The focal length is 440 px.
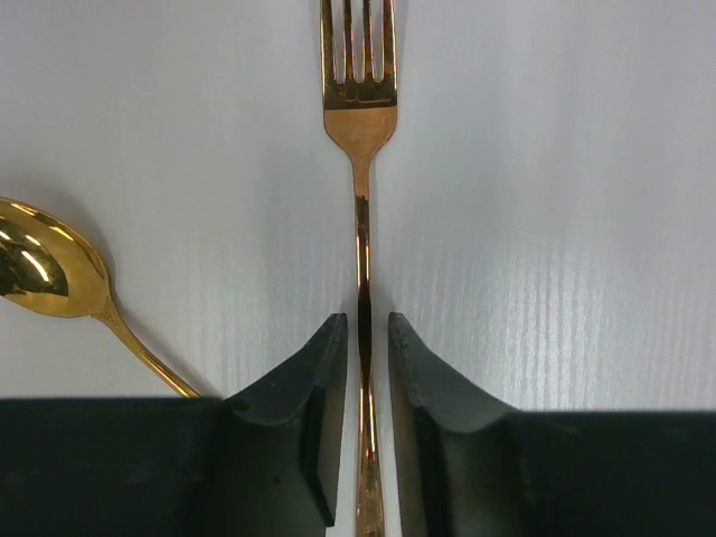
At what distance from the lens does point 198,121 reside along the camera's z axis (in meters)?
0.140

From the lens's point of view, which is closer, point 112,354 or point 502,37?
point 502,37

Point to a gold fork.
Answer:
(360, 112)

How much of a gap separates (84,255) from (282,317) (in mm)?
67

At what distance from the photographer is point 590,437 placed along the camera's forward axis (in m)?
0.031

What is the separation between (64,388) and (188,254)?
0.231 ft

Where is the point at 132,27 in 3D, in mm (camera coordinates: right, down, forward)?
(-73, -76, 136)

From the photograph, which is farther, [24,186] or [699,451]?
[24,186]

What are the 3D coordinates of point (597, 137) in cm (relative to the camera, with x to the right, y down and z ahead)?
(7.3, -4.1, 13.6)

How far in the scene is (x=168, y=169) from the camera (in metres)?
0.143

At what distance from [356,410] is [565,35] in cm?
13.8

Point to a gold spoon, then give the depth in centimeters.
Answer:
[45, 263], 13.5 centimeters

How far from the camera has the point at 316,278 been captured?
0.482ft

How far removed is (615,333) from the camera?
145mm

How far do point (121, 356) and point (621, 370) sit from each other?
174 millimetres

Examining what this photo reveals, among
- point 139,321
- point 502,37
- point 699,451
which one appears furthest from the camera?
point 139,321

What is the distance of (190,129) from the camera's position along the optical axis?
141 mm

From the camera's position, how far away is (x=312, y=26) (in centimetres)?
13.4

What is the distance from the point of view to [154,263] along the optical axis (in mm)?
148

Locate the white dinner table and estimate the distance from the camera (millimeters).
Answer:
(559, 168), 138 millimeters
